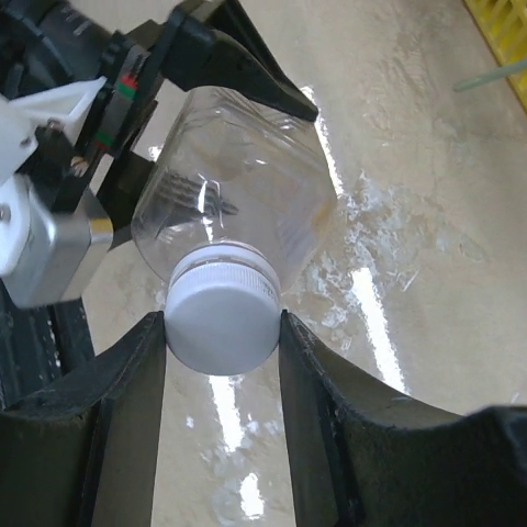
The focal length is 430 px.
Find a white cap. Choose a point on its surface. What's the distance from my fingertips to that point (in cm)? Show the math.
Where the fingertips would meet: pixel (223, 322), depth ≈ 14.9 cm
White cap: pixel (222, 310), depth ≈ 13.7 cm
Ahead = object depth − fingertip depth = 13.7 − 14.9 = -1.2 cm
Right of the fingertips ≈ 0.0 cm
Down from the fingertips ≈ -0.5 cm
Distance = √(ahead² + right² + down²) = √((-1.2)² + 0.0² + (-0.5)²) = 1.3 cm
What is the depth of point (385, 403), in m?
0.07
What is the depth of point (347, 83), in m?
0.37
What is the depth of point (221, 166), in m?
0.19
